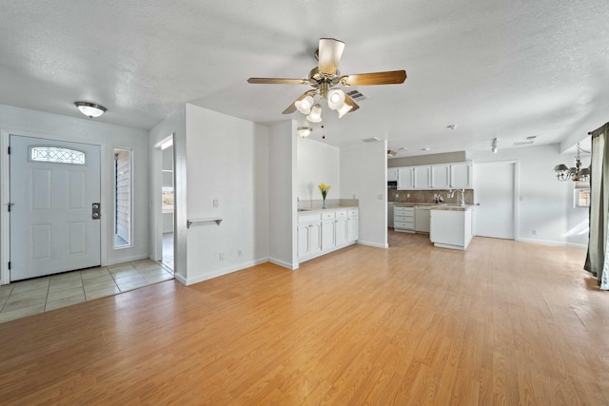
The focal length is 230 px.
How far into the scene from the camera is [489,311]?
2.50 meters

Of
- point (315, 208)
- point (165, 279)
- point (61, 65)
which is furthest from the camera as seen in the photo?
point (315, 208)

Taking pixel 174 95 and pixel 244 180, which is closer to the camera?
pixel 174 95

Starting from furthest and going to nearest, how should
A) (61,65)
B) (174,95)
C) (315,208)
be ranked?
(315,208) > (174,95) > (61,65)

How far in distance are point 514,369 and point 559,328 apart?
3.36 ft

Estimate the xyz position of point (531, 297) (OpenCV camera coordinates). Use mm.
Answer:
(2826, 1173, 2832)

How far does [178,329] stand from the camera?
7.23 ft

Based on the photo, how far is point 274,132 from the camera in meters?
4.19

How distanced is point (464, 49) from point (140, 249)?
5.71 m

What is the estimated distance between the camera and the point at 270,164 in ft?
13.9

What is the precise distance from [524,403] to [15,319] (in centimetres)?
444

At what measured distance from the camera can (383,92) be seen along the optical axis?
9.27ft

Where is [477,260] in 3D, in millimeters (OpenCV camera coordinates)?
(3353, 1108, 4414)

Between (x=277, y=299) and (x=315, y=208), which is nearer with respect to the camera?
(x=277, y=299)

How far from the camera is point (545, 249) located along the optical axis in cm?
517

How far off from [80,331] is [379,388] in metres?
2.71

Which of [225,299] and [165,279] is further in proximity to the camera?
[165,279]

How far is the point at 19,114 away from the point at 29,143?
41 cm

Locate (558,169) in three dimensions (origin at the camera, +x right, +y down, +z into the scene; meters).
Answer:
(5.48, -0.72, 4.92)

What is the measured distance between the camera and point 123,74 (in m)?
2.39

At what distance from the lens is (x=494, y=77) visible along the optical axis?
8.00 ft

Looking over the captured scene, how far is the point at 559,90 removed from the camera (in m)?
2.72

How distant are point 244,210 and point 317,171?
2279 millimetres
